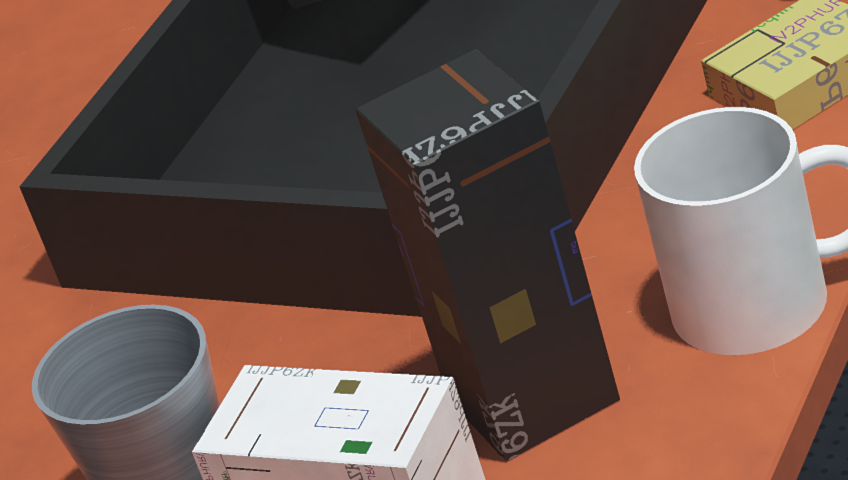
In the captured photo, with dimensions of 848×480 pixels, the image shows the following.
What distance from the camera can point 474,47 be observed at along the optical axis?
1.640 metres

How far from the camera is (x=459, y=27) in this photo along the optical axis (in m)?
1.664

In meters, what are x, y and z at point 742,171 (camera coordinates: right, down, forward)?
(0.166, -0.036, 1.371)

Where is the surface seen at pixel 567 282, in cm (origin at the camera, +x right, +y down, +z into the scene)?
(7.0, 2.1, 128.9)

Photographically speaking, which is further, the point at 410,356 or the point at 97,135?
the point at 97,135

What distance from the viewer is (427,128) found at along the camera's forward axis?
48.68 inches

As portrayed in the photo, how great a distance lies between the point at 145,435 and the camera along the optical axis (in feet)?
4.195

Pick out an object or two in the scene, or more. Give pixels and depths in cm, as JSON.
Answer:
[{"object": "box", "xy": [491, 250], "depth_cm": 125.9}]

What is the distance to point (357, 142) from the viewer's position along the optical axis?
1.587m

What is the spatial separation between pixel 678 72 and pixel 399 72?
0.598 ft

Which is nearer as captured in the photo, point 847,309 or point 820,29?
point 847,309

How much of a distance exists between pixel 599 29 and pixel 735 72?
0.276 ft

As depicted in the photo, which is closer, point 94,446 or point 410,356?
point 94,446

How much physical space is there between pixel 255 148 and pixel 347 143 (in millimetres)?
61

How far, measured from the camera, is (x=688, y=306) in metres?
1.341

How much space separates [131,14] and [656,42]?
413 millimetres

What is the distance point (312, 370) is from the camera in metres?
1.299

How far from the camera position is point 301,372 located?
51.20 inches
